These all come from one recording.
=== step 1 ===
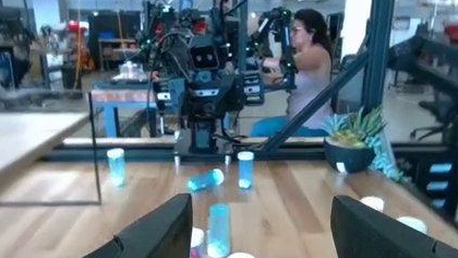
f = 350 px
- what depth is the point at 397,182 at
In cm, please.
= 64.2
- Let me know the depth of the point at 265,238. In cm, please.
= 46.1
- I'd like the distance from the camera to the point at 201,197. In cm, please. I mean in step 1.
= 58.5
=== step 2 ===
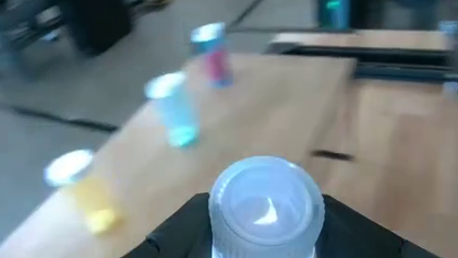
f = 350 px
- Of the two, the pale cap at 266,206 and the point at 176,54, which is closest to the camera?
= pale cap at 266,206
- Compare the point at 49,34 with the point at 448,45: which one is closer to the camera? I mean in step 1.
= point at 448,45
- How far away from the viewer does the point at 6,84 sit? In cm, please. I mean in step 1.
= 434.5
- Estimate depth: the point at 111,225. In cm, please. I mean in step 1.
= 49.0
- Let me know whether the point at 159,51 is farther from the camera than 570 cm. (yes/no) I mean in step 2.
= no
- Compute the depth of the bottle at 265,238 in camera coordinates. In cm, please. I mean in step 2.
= 9.0
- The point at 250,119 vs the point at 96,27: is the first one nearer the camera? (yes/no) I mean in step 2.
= yes
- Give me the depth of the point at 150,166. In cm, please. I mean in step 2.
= 30.9
